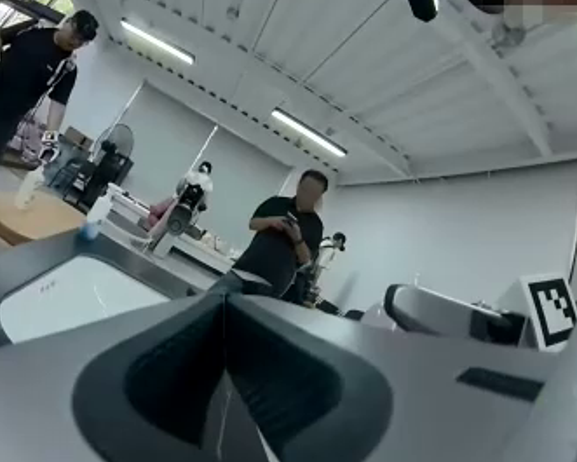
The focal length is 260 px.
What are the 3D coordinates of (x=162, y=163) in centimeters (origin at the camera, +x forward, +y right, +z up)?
(411.5, -217.5, 114.6)

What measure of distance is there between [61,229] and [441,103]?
3.373m

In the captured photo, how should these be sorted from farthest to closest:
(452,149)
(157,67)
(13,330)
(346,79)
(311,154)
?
(311,154) → (157,67) → (452,149) → (346,79) → (13,330)

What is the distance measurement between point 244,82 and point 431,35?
2583 mm

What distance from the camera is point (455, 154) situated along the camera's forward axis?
3.074 meters

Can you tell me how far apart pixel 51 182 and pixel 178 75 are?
9.403 feet

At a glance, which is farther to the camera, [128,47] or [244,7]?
[128,47]

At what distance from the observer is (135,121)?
3799 millimetres

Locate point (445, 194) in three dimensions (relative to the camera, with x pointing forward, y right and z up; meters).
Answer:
(3.262, 2.001, 0.381)

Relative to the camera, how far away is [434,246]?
122.33 inches

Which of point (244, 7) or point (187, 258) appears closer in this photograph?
point (244, 7)

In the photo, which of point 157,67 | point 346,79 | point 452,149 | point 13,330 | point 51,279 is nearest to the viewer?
point 13,330

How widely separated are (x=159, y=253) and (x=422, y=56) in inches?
156.41

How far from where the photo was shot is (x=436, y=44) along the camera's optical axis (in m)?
1.733

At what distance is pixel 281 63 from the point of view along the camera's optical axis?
272.2cm

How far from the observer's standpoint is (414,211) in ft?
11.795

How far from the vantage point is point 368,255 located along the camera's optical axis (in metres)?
3.938

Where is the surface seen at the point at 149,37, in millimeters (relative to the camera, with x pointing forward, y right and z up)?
(2431, -1706, 2465)

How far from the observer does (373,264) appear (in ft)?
12.428

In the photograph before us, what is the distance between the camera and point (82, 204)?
3272mm

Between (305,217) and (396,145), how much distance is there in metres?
2.310

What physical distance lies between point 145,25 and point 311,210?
11.474ft

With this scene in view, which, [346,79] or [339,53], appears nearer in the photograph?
[339,53]
